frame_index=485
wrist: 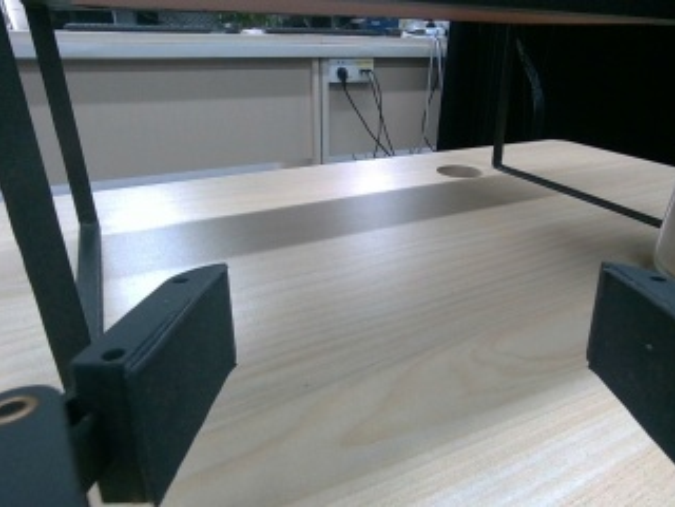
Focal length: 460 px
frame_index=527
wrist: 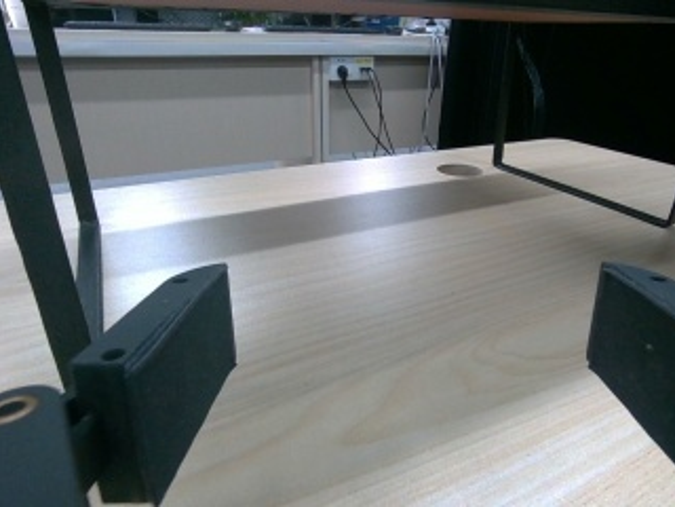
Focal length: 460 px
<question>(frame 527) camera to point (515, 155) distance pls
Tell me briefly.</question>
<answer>Close to 21.5 inches.</answer>
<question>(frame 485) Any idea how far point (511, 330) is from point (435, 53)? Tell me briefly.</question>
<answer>Roughly 58.4 inches.</answer>
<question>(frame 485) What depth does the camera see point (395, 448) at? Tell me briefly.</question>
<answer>Estimated at 5.7 inches.</answer>
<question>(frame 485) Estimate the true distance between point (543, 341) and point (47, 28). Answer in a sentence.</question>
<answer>I'd say 12.1 inches.</answer>
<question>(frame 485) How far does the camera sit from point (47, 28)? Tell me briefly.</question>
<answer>Maybe 10.4 inches.</answer>
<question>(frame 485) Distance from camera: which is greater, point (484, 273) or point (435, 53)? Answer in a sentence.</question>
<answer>The farther one is point (435, 53).</answer>
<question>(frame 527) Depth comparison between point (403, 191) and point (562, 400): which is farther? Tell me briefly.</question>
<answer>Point (403, 191), by depth.</answer>
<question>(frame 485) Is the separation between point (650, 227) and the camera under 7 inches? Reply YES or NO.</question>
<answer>NO</answer>
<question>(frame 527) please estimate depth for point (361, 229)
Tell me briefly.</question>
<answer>Approximately 12.3 inches.</answer>
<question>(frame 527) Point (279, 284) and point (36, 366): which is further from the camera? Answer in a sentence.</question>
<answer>I think point (279, 284).</answer>
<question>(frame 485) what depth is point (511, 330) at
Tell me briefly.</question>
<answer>Depth: 8.1 inches.</answer>
